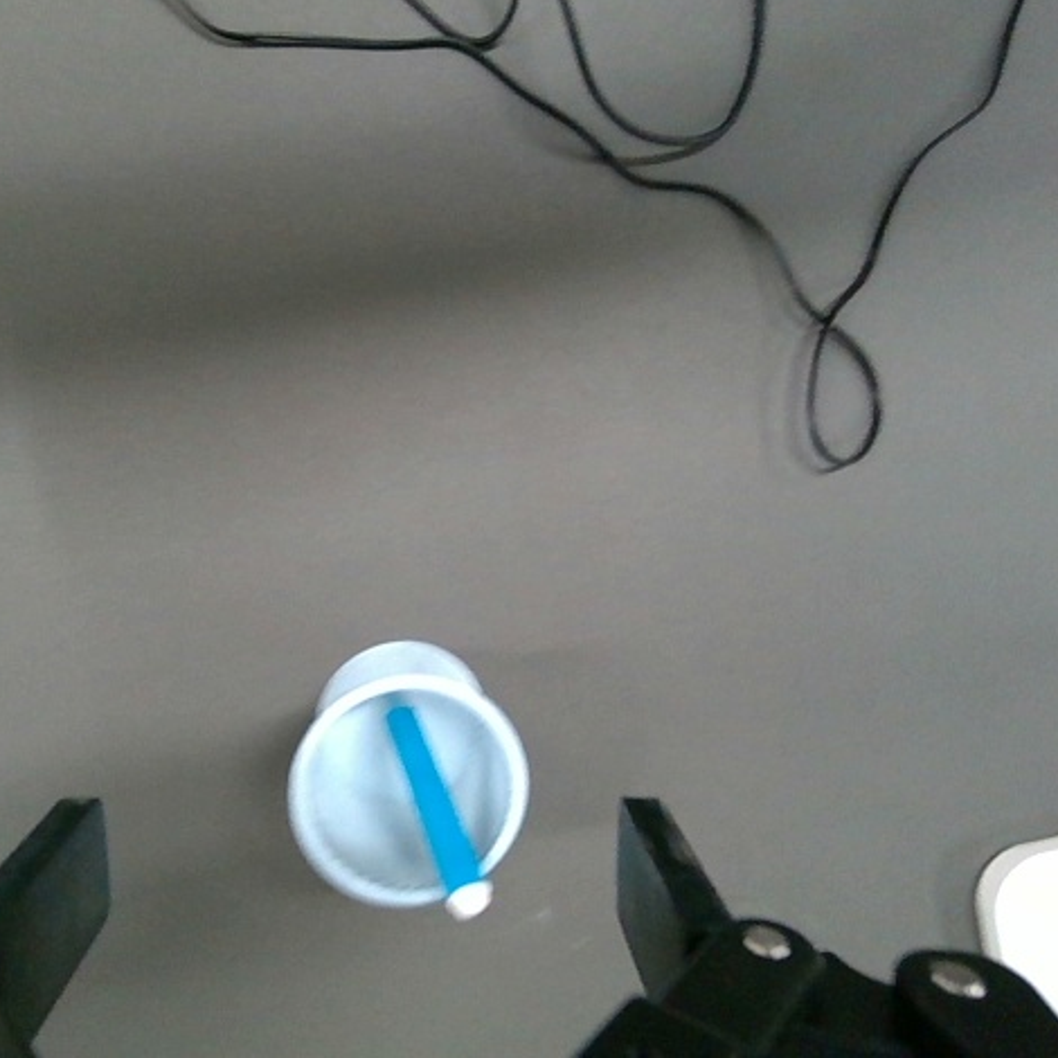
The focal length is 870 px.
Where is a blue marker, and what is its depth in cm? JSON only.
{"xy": [469, 890], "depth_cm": 31.9}
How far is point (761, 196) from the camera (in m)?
0.440
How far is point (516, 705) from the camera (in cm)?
43.3
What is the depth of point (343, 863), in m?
0.338
